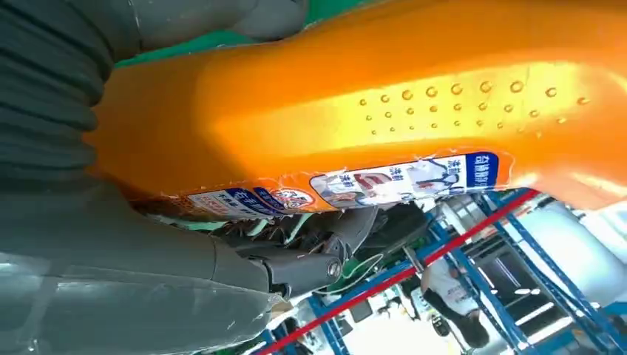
Input: does pixel (405, 219) exceed 0.4 metres in distance from the camera
Yes or no?
Output: yes
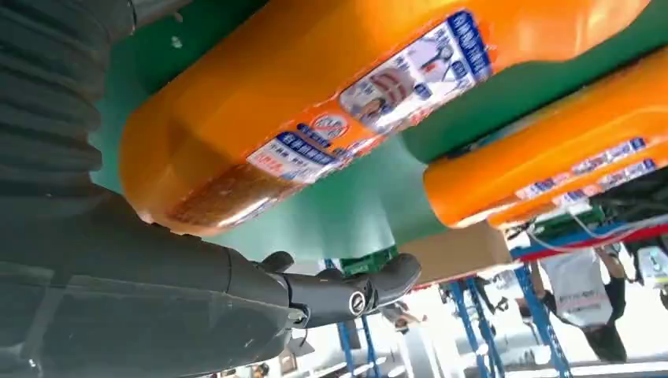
Input: does pixel (447, 183) exceed 0.62 metres in distance from the camera
Yes or no?
Output: no
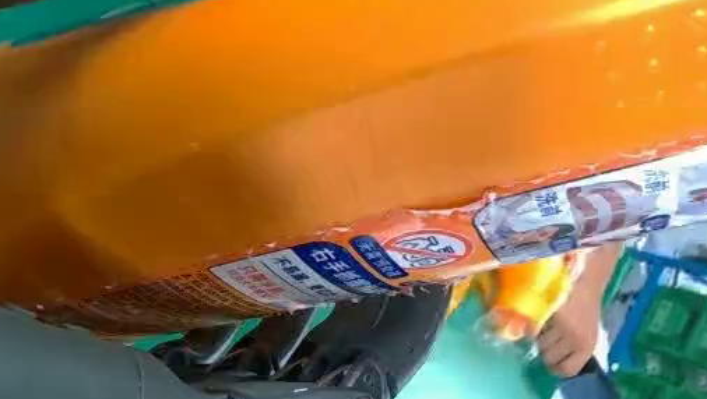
Input: does pixel (502, 325) exceed 1 metre in distance from the camera
Yes or no?
Output: no
